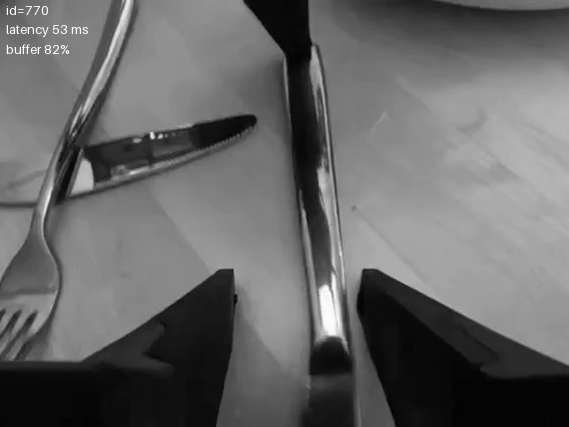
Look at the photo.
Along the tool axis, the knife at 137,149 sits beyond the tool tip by 36 mm.
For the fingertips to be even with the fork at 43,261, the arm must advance 10 mm.
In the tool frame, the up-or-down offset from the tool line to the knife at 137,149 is 31 mm up.
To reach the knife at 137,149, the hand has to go left.
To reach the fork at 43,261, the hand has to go left.
